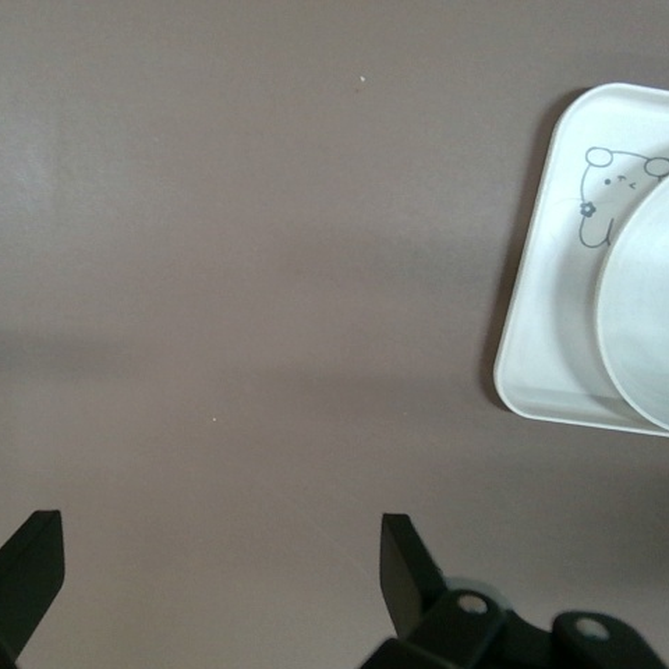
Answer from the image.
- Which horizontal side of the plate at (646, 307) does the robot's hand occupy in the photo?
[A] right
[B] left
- [B] left
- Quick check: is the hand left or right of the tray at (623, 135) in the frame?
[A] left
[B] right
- [A] left
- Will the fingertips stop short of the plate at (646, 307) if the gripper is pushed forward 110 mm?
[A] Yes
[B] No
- [A] Yes
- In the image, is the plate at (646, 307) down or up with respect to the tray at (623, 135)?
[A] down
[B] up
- [A] down
